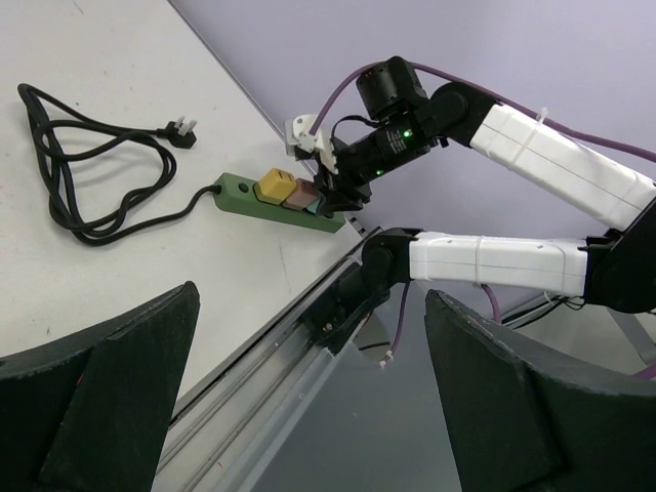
- From the wrist camera's view, which side of the green power strip @ column 238, row 199 faces toward the gripper: left or right?
- right
- Suppose a hand presses on the camera-view left side of the yellow plug @ column 277, row 185 and shoves it sideways; will the yellow plug @ column 277, row 185 go away from the gripper or toward the gripper?
- toward the gripper
